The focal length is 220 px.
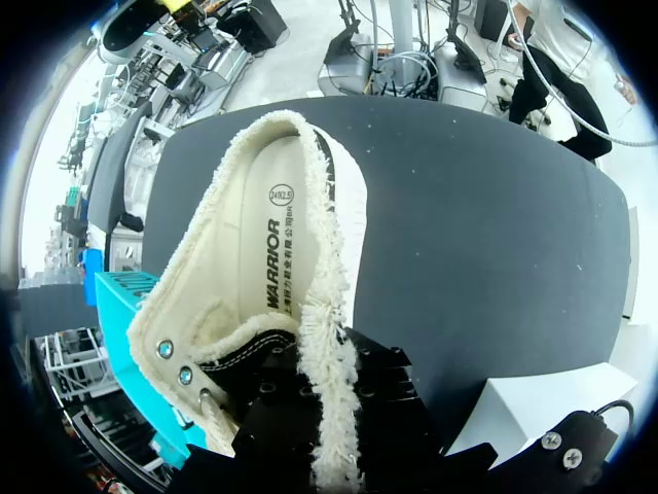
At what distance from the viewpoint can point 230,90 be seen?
1272mm

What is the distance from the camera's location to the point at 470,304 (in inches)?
8.82

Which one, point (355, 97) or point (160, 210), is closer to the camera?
point (355, 97)

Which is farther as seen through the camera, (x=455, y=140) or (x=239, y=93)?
(x=239, y=93)

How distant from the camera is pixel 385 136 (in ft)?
0.842

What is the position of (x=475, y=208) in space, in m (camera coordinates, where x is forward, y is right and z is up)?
(0.224, 0.174, 0.055)

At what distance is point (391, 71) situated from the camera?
698 millimetres

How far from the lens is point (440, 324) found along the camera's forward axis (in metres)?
0.234

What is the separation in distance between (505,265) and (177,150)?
0.682m

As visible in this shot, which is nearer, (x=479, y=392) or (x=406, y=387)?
(x=406, y=387)

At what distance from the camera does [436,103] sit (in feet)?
0.778

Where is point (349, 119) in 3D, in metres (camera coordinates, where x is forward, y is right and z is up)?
(0.271, 0.021, 0.191)

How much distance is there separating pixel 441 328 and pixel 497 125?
0.994ft

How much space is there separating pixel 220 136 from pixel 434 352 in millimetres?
510

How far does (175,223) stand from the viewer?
36.7 centimetres

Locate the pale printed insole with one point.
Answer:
[269, 257]

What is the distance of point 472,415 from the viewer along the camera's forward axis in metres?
0.200

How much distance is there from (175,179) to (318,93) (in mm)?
1124
